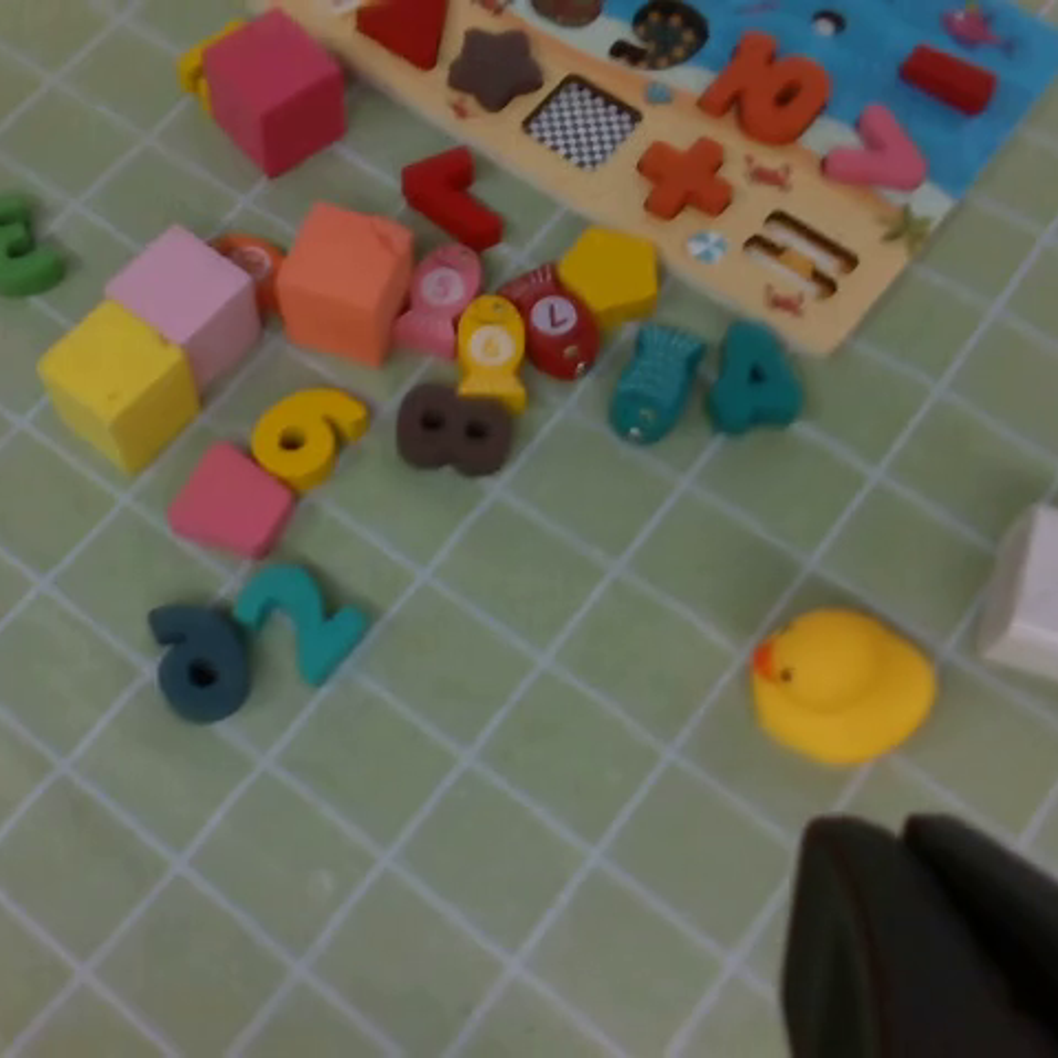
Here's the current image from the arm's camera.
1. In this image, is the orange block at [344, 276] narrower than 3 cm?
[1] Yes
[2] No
2
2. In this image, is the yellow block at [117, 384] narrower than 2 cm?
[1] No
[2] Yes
1
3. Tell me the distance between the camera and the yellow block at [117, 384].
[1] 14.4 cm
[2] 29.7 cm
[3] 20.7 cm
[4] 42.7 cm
4
